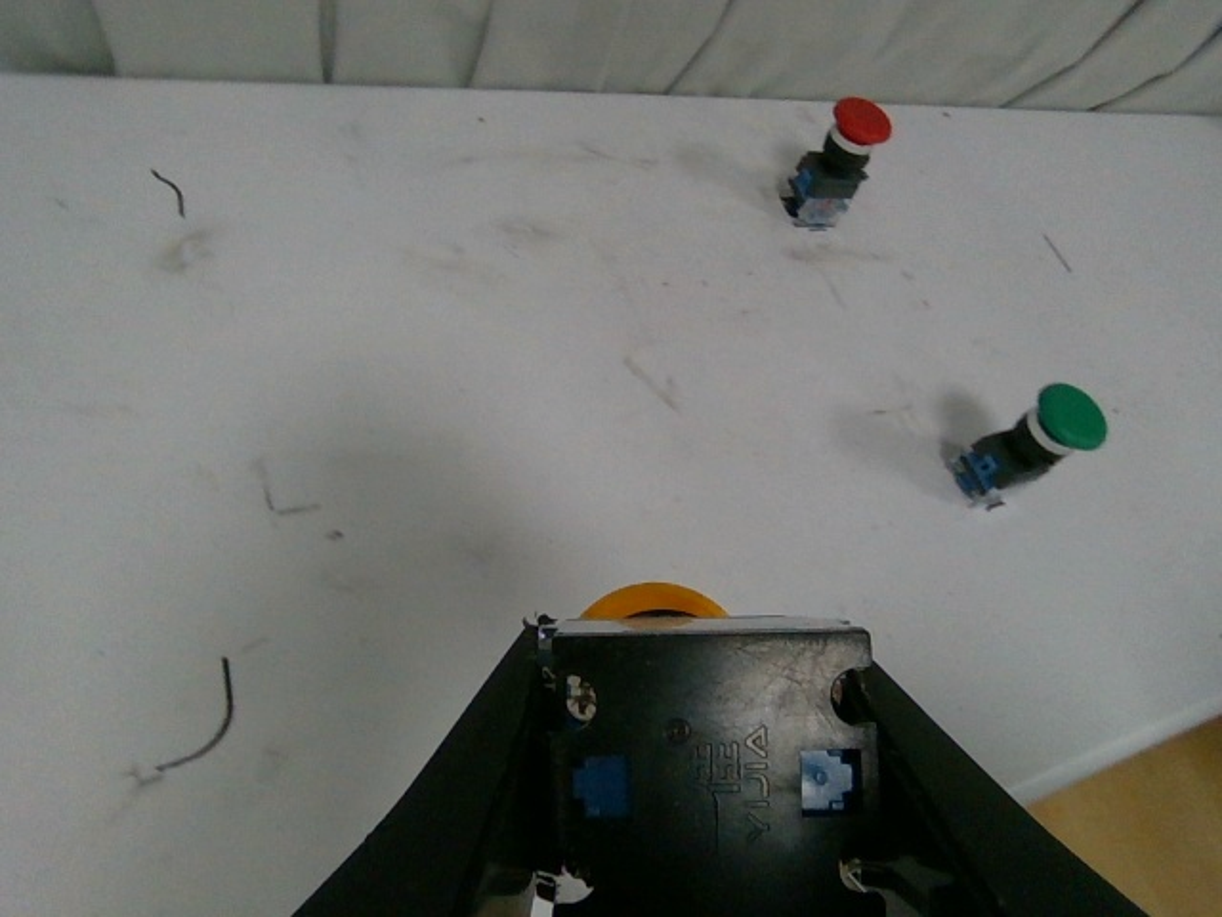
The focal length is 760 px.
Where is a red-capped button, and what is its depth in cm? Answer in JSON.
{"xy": [863, 123], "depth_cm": 45.1}
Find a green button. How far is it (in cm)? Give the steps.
Pixel: (1072, 415)
Edge pixels: (1044, 390), (1099, 445)
Apparent span = sqrt((1099 - 1044)**2 + (445 - 390)**2) = 78 px
Real span ~ 3.8 cm
Distance = focal length * real span / apparent span = 760 * 3.8 / 78 = 37.0 cm
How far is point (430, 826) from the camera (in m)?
0.07
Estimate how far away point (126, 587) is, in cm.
28.8
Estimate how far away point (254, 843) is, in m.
0.26
